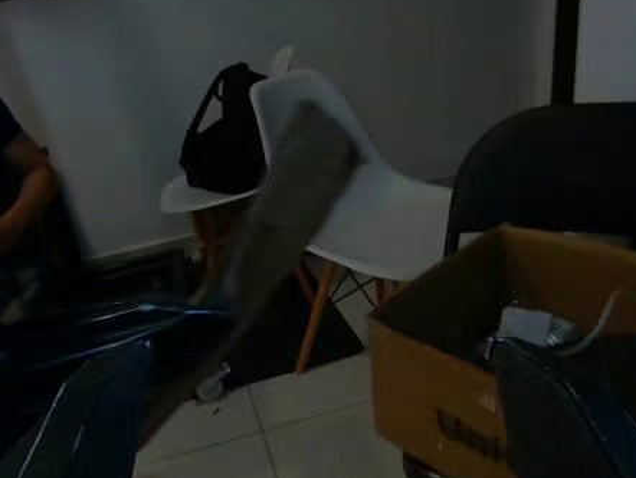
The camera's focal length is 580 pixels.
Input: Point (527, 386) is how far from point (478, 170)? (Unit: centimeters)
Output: 77.3
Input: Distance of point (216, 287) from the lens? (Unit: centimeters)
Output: 15.7
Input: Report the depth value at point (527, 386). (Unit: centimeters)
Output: 9.6
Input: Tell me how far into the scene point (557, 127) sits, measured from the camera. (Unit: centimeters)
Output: 80.4
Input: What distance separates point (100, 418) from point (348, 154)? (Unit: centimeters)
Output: 11.2
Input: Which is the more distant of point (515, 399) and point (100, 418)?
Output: point (515, 399)
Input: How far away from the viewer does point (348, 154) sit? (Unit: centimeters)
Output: 17.2
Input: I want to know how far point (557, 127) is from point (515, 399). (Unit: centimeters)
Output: 77.6
